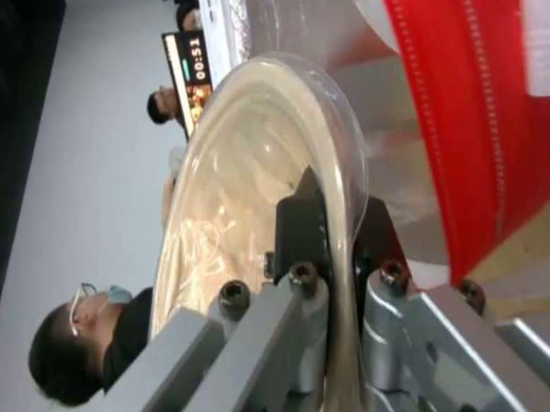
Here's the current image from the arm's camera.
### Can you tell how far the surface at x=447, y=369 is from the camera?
77 millimeters

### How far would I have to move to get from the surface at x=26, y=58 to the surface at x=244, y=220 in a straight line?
5180 millimeters

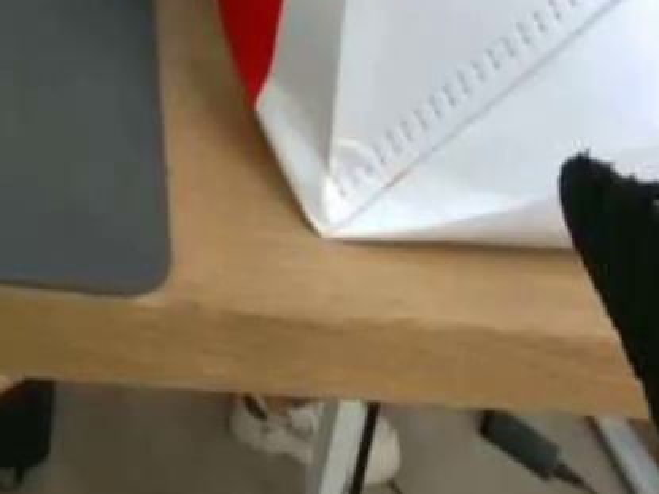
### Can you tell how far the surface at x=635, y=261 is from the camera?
118 millimeters

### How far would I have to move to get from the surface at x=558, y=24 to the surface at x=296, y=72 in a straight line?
79 millimeters

